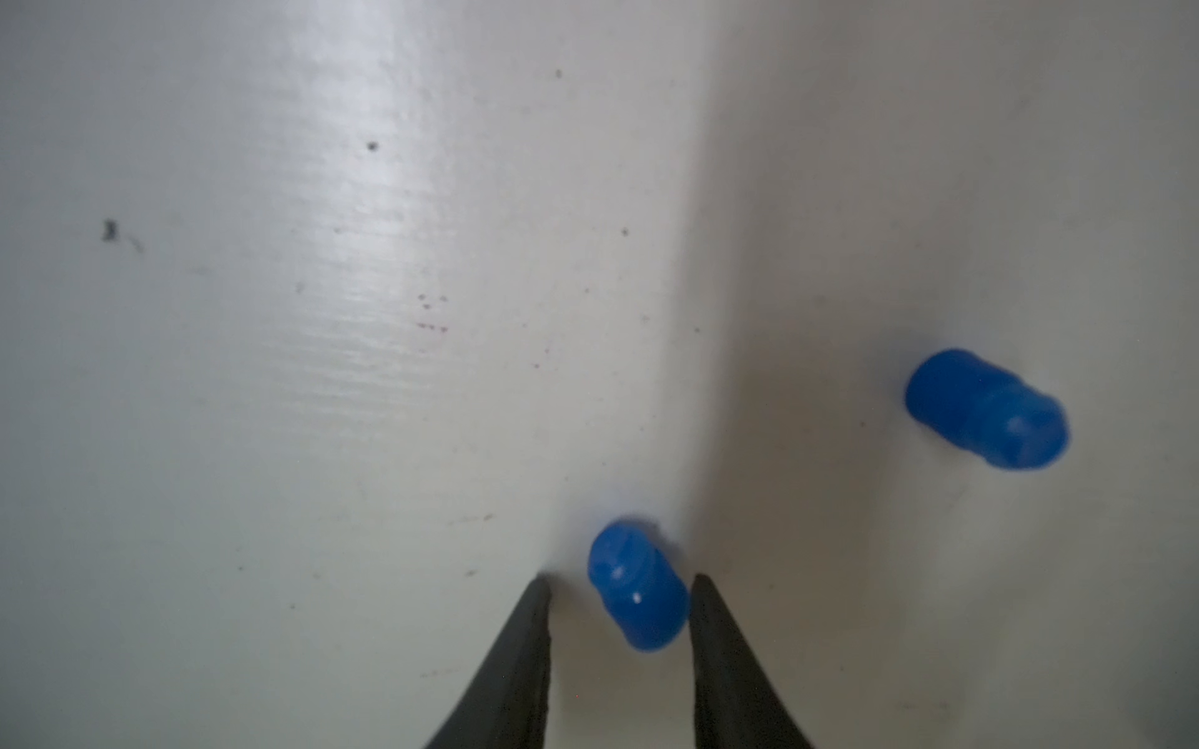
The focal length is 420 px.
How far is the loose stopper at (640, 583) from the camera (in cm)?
7.6
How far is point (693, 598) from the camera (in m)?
0.09
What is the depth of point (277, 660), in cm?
9.9
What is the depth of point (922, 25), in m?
0.06
